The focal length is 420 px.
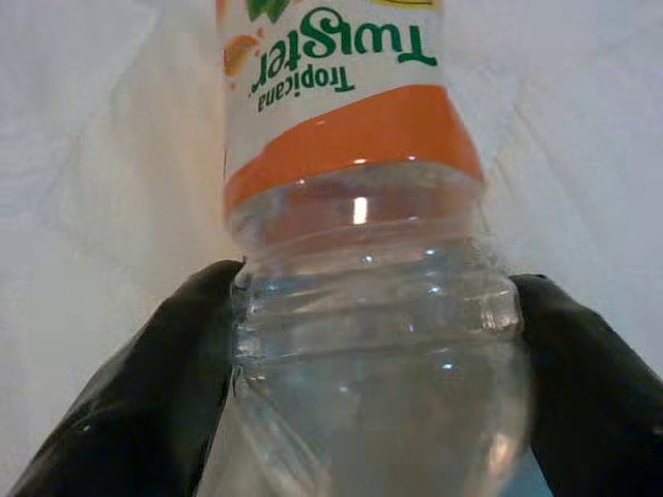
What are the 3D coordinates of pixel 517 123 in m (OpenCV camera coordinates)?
(0.055, -0.039, 0.127)

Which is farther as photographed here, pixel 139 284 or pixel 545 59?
pixel 545 59

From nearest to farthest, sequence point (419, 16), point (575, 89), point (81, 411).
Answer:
point (81, 411) < point (419, 16) < point (575, 89)

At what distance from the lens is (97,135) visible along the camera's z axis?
122mm

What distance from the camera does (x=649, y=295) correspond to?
0.11 meters

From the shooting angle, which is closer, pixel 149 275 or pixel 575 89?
pixel 149 275

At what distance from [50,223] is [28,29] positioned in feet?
0.24

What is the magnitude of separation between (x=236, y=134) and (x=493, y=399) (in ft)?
0.24

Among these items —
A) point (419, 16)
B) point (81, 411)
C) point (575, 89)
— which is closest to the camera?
point (81, 411)

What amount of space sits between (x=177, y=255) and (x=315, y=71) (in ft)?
0.19

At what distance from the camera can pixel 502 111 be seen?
0.13 m

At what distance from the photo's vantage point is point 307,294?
0.08 metres

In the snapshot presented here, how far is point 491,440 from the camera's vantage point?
7.1 centimetres

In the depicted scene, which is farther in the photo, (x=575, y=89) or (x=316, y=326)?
(x=575, y=89)

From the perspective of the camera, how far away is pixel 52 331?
0.10 meters

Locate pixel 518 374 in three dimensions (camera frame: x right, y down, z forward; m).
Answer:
(0.033, 0.023, 0.077)

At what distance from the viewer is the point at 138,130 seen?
0.403 ft

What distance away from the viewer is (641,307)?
107 mm

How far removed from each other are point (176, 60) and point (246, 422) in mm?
111

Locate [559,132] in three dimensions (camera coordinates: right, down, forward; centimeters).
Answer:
(6.6, -3.5, 12.4)

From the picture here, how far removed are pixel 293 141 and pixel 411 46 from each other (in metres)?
0.03

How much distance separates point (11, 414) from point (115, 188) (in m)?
0.06

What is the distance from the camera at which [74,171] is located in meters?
0.12
